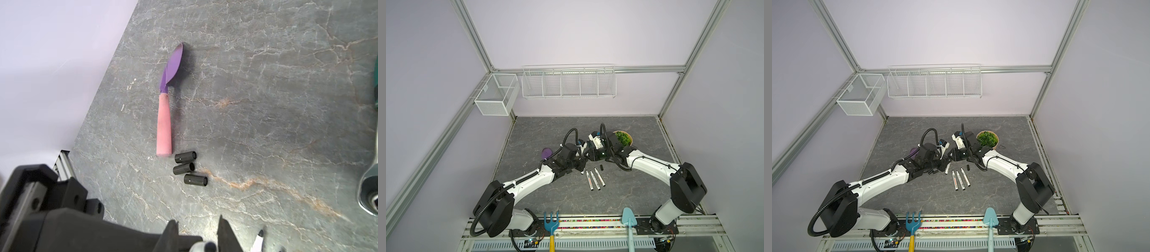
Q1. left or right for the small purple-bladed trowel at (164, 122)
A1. Left

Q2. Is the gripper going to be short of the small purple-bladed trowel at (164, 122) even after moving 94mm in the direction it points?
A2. Yes

